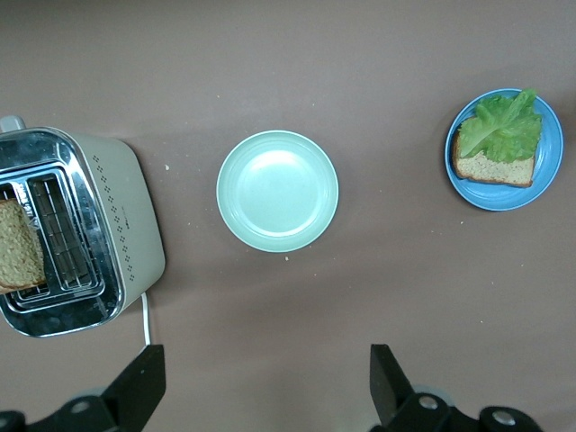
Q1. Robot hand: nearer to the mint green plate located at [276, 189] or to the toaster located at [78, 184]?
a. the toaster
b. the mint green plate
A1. a

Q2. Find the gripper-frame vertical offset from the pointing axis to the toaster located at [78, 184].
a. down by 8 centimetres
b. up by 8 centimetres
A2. b

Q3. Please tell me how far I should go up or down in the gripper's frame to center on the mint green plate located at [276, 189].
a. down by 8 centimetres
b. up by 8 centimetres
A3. b

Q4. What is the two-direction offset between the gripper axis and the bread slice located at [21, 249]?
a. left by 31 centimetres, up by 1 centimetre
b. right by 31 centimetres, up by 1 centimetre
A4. a

